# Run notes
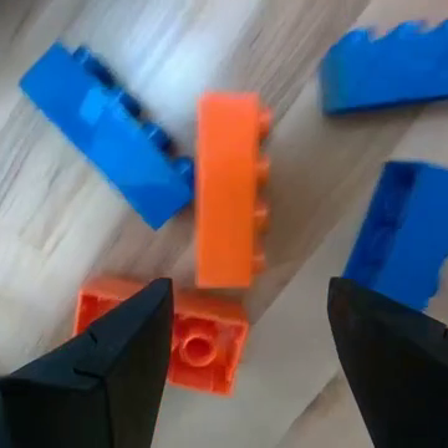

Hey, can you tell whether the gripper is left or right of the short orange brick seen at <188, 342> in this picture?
right
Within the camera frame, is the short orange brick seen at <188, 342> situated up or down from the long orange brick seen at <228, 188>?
down
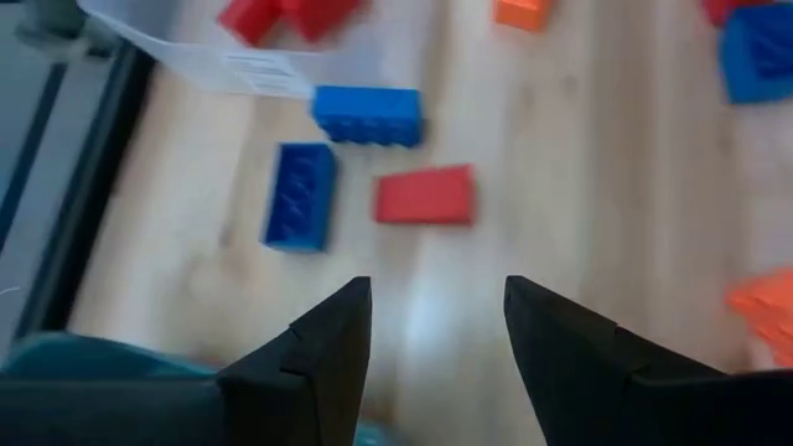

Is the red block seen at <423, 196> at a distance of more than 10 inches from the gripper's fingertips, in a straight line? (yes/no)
no
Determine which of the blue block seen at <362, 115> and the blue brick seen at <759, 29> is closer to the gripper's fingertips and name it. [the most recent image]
the blue block
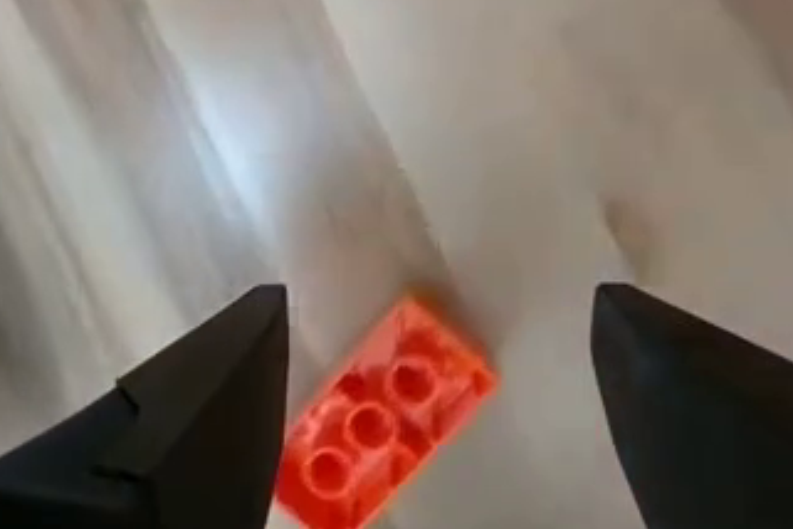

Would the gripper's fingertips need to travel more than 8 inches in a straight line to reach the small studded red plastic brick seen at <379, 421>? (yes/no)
no
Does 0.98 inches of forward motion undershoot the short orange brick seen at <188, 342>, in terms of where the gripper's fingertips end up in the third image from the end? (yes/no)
yes
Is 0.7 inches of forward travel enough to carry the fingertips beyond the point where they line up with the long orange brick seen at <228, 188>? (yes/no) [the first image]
no
